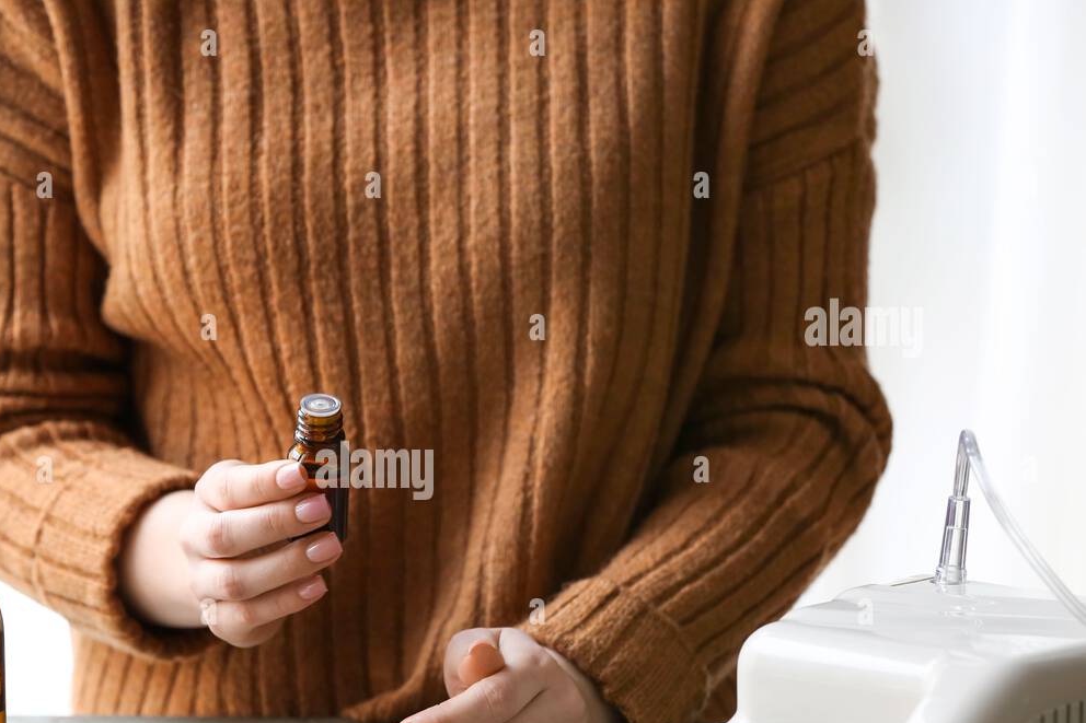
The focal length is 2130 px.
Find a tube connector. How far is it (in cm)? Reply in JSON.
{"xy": [954, 543], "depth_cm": 84.8}
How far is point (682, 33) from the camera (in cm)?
99.3
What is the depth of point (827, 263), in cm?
103.4
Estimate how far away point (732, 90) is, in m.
1.007
